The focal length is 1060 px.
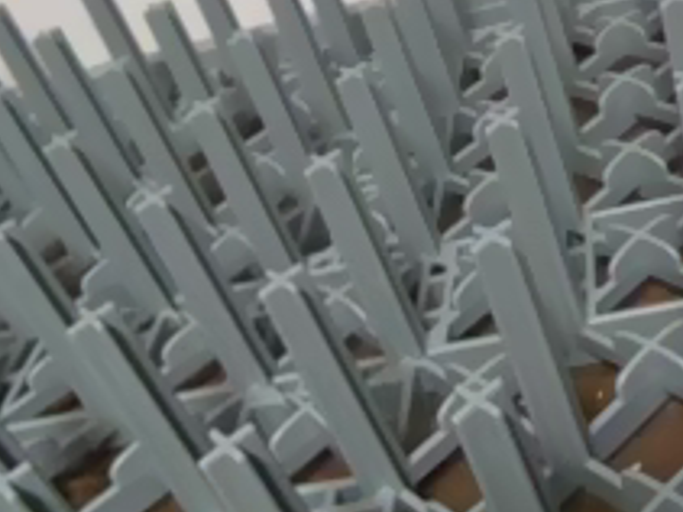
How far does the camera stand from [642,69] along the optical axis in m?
0.42

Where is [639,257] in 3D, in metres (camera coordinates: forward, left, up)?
(0.342, -0.100, -0.001)

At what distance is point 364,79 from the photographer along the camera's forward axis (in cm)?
36.1

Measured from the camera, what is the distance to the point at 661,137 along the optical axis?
1.270 feet

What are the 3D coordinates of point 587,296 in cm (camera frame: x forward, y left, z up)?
(34.4, -8.2, -1.4)

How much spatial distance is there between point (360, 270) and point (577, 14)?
22.9 cm

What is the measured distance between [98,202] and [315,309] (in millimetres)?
176

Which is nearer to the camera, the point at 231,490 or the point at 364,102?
the point at 231,490

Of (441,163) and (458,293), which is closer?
(458,293)

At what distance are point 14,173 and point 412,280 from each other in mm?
219

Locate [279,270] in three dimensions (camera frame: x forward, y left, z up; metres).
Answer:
(0.398, 0.020, -0.005)

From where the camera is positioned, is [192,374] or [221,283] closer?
[221,283]

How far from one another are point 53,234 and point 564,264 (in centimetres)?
24.2

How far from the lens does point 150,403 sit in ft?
0.97

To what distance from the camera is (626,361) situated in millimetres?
312

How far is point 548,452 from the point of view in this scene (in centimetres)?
27.9

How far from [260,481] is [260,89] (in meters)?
0.25

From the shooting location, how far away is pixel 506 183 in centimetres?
30.6

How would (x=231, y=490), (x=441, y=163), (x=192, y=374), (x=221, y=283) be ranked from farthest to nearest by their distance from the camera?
(x=441, y=163)
(x=192, y=374)
(x=221, y=283)
(x=231, y=490)

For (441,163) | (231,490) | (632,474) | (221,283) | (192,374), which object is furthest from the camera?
(441,163)

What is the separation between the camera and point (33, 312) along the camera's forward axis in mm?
367

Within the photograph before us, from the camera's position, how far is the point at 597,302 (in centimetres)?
33.5

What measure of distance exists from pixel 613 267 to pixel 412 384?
7.6 cm
